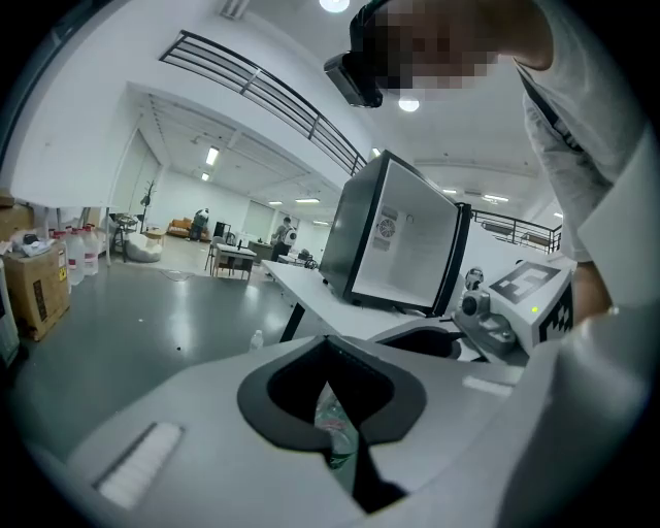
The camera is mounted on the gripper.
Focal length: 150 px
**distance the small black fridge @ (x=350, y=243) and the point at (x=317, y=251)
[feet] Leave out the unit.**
26.9

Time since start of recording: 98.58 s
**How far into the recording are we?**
98.58 s

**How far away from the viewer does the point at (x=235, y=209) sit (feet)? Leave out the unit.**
20.2

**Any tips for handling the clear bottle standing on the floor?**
Grip it gently around the body and keep it upright, so it isn't crushed or tipped over.

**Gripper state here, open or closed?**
I can't tell for sure, since the jaw position isn't clear in this view.

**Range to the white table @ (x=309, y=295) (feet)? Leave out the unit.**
1.4

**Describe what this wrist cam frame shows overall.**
A fisheye view of a large, bright indoor space with a grey floor, white walls and a railed upper level. A person wearing a head-mounted device leans in at the upper right, next to a white table holding a dark box-shaped appliance with a white interior. Farther back there are tables, seating and a few people, with cardboard boxes and large bottles on the left.

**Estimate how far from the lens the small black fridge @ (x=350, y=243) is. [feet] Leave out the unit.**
1.5

